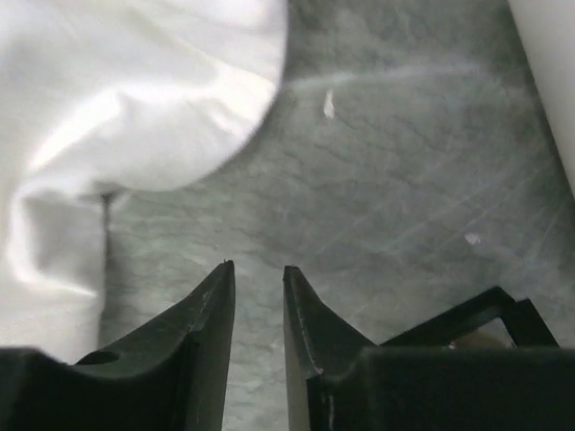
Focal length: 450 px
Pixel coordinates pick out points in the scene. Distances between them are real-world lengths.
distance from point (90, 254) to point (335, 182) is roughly 9.4 centimetres
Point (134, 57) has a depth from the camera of 13.9 centimetres.
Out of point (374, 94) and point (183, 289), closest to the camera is point (374, 94).
